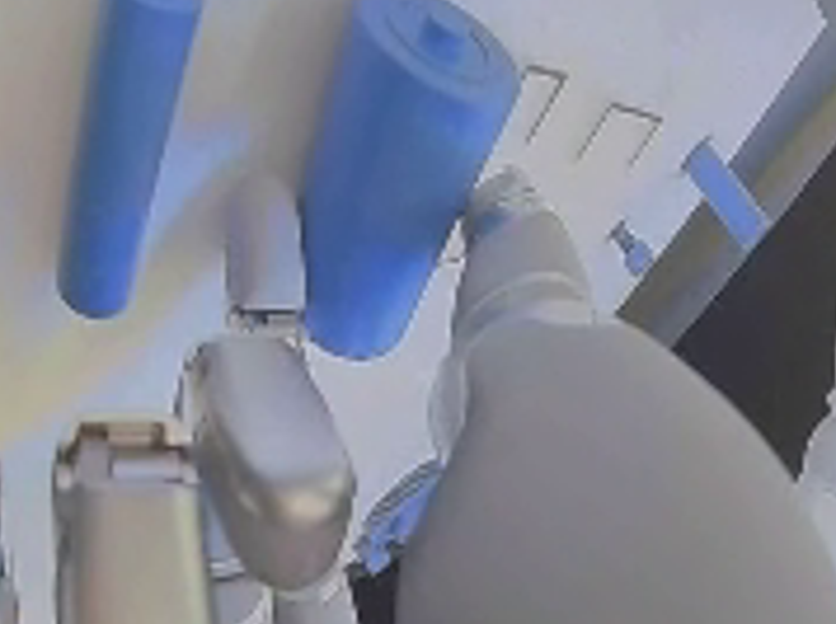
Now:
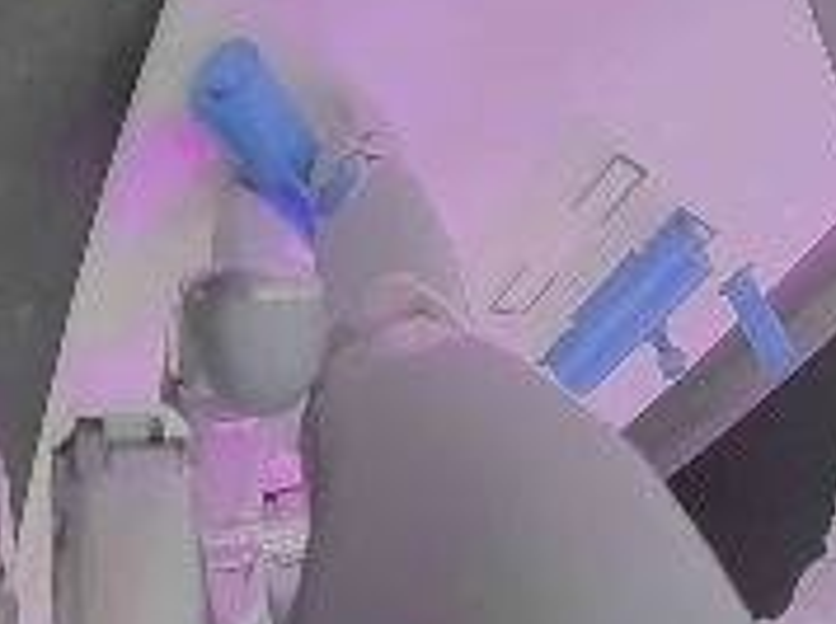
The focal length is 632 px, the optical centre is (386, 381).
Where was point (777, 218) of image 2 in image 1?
[730, 82]
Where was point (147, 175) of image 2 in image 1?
out of view
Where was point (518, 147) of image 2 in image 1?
hidden
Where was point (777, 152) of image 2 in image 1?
[718, 14]
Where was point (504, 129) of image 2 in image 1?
hidden
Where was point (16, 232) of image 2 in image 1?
out of view
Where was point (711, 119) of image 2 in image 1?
out of view
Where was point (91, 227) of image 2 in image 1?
out of view
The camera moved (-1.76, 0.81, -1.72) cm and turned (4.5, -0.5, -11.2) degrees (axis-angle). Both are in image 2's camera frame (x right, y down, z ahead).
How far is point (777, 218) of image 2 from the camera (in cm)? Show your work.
Same point in image 1: (730, 82)
Lens distortion: too large to triangulate
Depth ≈ 27.6 cm
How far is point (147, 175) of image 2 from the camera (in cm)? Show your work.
Same point in image 1: out of view, so can't triangulate
Depth ≈ 11.7 cm
